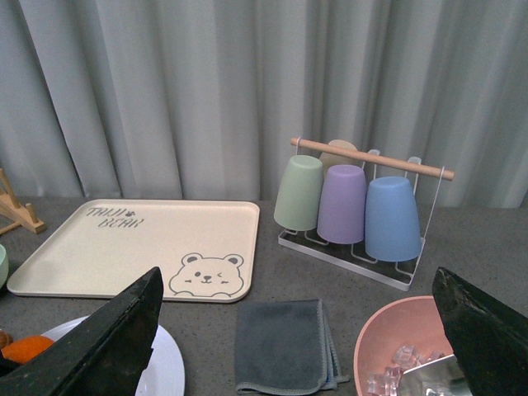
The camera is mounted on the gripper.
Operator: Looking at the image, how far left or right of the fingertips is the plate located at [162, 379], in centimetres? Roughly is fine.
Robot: left by 12
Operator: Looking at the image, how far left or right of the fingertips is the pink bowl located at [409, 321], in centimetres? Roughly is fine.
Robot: right by 15
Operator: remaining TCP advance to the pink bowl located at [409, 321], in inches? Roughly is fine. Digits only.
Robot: 7
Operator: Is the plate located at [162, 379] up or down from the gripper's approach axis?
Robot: down
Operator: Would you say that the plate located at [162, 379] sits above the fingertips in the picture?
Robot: no
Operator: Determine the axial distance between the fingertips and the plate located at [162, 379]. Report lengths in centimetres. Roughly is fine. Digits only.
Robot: 14
